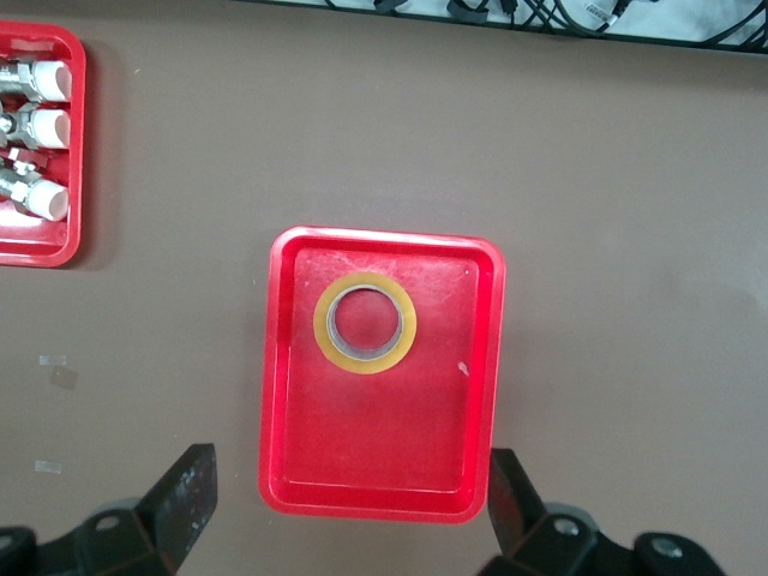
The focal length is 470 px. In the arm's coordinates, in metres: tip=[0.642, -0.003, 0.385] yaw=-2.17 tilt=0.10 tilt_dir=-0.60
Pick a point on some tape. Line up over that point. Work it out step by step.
Tape: pixel (361, 360)
Spot straight below the gripper: (375, 333)
Gap right in the image ~ -0.014 m
Gap up in the image ~ -0.023 m
Image right, in the arm's axes = (cos(yaw), sin(yaw)) = (cos(-2.17), sin(-2.17)) = (-0.564, -0.826)
Image up, in the arm's axes = (-sin(yaw), cos(yaw)) = (0.826, -0.564)
Move = gap right * image right + gap up * image up = -0.014 * (-0.564, -0.826) + (-0.023) * (0.826, -0.564) = (-0.011, 0.025) m
Goal = tip + move = (0.642, -0.003) + (-0.011, 0.025) = (0.631, 0.022) m
Distance to move = sqrt((-0.011)**2 + 0.025**2) = 0.027 m
Lined up before moving (within 0.02 m)? 0.027 >= 0.02, so no
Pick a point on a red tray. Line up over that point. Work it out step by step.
Red tray: pixel (388, 444)
Spot straight below the gripper: (375, 333)
Gap right in the image ~ 0.013 m
Gap up in the image ~ -0.134 m
Image right, in the arm's axes = (cos(yaw), sin(yaw)) = (cos(-2.17), sin(-2.17)) = (-0.564, -0.826)
Image up, in the arm's axes = (-sin(yaw), cos(yaw)) = (0.826, -0.564)
Move = gap right * image right + gap up * image up = 0.013 * (-0.564, -0.826) + (-0.134) * (0.826, -0.564) = (-0.118, 0.065) m
Goal = tip + move = (0.642, -0.003) + (-0.118, 0.065) = (0.524, 0.062) m
Distance to move = sqrt((-0.118)**2 + 0.065**2) = 0.135 m
Lined up before moving (within 0.02 m)? 0.135 >= 0.02, so no
